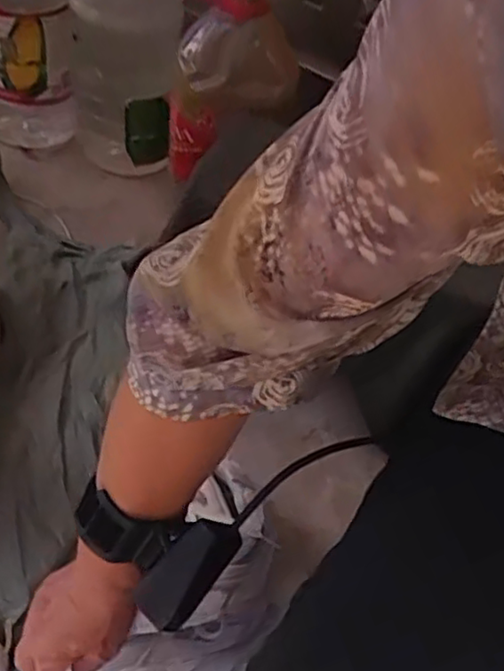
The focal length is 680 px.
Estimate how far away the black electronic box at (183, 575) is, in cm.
40.9
